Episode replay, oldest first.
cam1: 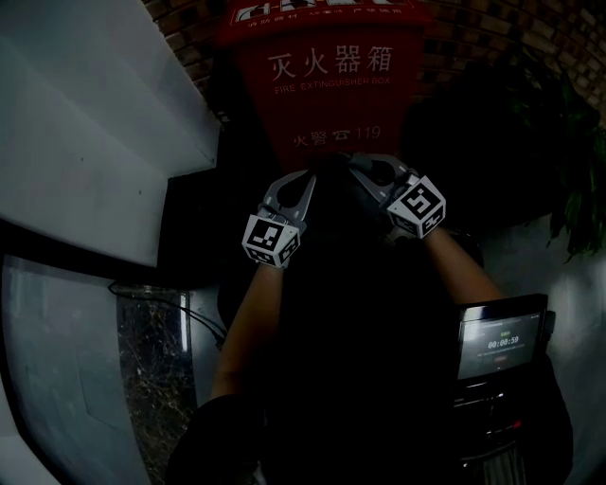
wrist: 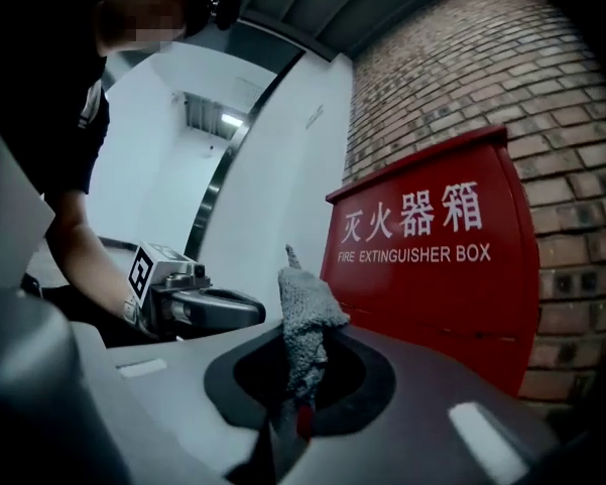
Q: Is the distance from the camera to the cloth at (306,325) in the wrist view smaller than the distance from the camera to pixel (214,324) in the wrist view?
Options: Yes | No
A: Yes
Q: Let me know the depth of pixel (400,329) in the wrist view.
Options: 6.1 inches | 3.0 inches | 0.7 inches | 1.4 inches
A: 6.1 inches
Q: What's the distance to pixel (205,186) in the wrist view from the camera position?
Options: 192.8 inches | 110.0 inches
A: 110.0 inches
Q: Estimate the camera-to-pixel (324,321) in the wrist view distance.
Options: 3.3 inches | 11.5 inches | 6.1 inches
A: 3.3 inches
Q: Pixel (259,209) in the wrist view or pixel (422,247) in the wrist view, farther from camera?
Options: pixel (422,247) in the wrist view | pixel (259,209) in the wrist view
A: pixel (259,209) in the wrist view
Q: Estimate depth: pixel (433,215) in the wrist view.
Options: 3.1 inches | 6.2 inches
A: 6.2 inches
